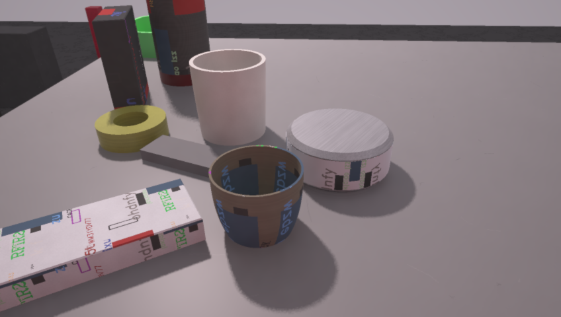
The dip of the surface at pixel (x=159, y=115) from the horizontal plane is 0 deg.
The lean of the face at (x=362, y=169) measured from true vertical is 0 deg.
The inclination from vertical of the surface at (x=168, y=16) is 0 deg.
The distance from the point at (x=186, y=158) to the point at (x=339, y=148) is 0.13 meters.
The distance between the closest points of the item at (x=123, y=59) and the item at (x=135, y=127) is 0.02 meters.
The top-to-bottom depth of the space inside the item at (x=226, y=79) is 0.07 meters.
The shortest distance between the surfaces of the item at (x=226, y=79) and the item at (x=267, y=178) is 0.08 meters.
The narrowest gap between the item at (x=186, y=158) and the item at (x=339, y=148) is 0.05 meters.
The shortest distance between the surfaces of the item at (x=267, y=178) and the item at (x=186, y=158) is 0.04 meters.
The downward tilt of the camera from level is 31 deg.
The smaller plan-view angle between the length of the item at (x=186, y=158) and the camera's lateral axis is 25 deg.
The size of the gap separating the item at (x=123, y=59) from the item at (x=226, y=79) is 0.07 meters.
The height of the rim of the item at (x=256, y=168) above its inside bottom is 0.04 meters.
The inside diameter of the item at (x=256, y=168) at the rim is 0.06 meters.
